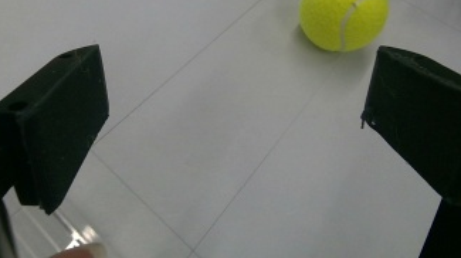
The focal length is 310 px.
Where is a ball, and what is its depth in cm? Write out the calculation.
Location: (343, 6)
Endpoints: (300, 8), (387, 8)
Size in pixels = 387 - 300 = 87 px
Actual size ≈ 6.2 cm
Distance = focal length × actual size / size in pixels = 310 × 6.2 / 87 = 22.1 cm
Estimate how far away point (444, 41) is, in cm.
28.7
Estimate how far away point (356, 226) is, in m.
0.193
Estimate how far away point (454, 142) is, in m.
0.068
